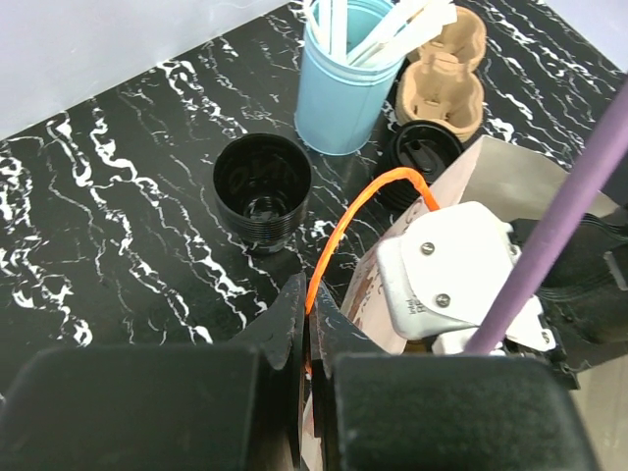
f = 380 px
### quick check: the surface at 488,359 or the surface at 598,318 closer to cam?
The surface at 488,359

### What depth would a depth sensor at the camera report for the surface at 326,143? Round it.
0.49 m

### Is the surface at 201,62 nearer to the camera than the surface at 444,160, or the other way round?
The surface at 444,160

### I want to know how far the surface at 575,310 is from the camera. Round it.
0.17 m

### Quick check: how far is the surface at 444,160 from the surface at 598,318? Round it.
0.32 m

